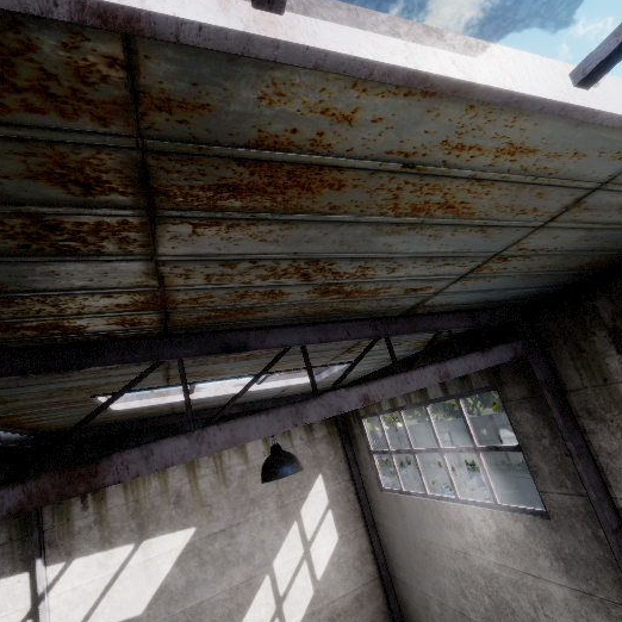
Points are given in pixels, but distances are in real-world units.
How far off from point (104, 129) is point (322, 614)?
493 inches

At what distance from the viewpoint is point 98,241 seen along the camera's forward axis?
2.07m

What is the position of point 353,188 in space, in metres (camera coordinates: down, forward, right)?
(-0.65, 1.98, 0.23)

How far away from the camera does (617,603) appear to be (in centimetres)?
494

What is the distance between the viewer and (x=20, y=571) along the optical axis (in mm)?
8956

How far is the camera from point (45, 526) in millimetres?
9336

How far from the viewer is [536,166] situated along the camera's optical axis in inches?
80.9

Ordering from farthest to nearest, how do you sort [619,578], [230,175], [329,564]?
[329,564] → [619,578] → [230,175]

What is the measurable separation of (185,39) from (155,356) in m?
3.12

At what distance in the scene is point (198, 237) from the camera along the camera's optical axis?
220cm

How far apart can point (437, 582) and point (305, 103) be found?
1058 centimetres

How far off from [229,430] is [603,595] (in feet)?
18.6

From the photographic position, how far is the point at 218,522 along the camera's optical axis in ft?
34.0

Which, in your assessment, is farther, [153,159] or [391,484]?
[391,484]

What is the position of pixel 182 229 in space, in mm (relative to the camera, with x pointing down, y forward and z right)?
(-446, 2088, -688)

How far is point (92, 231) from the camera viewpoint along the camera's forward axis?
1.98 meters

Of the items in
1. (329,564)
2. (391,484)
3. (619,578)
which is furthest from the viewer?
(391,484)

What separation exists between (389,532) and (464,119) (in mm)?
11450

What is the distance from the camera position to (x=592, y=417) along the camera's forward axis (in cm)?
481

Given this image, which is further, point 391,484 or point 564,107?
point 391,484

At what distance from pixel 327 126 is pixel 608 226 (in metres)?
2.93

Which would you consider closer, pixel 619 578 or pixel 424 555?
pixel 619 578

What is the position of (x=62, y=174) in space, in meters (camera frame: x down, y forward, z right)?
(-0.55, 1.57, -0.99)
